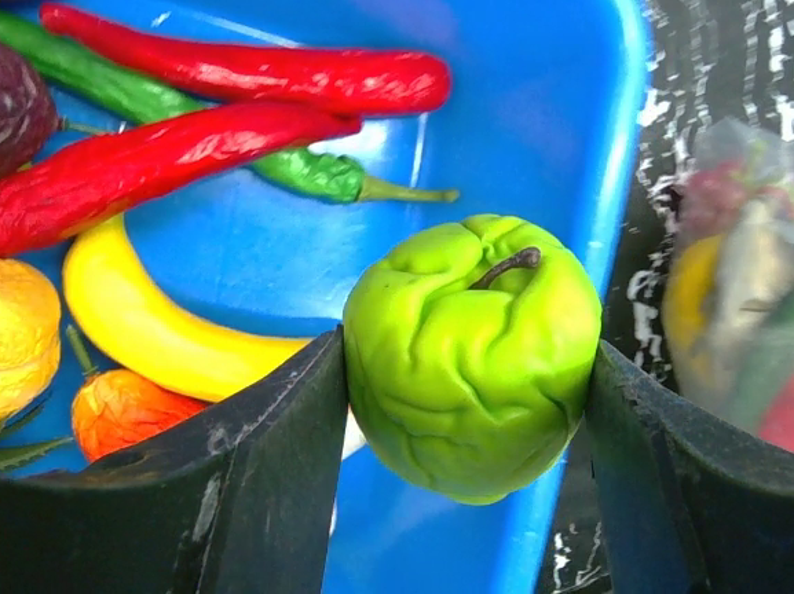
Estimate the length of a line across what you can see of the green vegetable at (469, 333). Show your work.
True size ≈ 6.5 cm
Opposite edges: (433, 490), (496, 217)
Apparent size = √((496 − 433)² + (490 − 217)²) = 280 px
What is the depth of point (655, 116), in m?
0.37
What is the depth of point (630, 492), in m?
0.09
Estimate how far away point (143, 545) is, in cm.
5.4
